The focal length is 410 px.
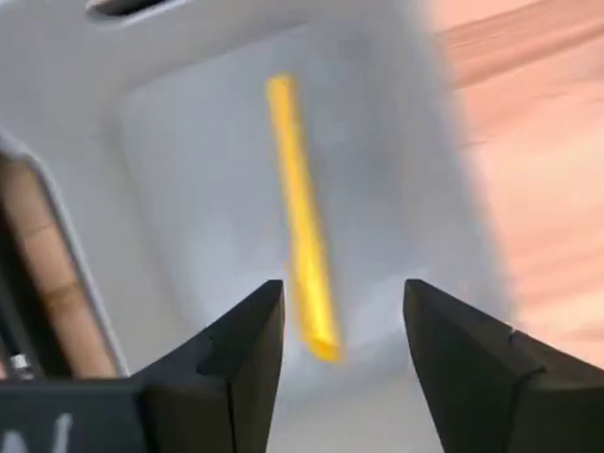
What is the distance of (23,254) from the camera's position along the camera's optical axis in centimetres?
20.9

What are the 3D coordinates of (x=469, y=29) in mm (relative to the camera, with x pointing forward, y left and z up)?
(180, -75, 88)

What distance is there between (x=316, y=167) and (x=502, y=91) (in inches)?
3.58

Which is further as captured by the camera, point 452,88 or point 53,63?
point 452,88

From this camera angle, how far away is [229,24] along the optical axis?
6.87 inches

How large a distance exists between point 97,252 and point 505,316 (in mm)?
182

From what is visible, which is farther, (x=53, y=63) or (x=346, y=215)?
(x=346, y=215)

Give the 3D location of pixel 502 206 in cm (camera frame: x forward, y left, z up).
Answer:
(18.7, -9.3, 0.9)

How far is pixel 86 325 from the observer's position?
21.3 cm

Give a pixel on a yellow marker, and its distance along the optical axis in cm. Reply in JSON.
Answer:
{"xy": [301, 257], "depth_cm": 19.6}

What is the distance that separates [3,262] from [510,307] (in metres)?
0.245

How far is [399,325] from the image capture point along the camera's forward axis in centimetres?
19.7

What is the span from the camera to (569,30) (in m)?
0.176

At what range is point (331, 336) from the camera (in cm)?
19.9

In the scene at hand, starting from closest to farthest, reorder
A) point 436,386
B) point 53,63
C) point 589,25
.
point 436,386 < point 53,63 < point 589,25

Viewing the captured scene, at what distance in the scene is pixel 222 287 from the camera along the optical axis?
0.201 m

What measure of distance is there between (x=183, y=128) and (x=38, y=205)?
86 mm

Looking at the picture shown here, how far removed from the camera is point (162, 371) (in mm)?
60
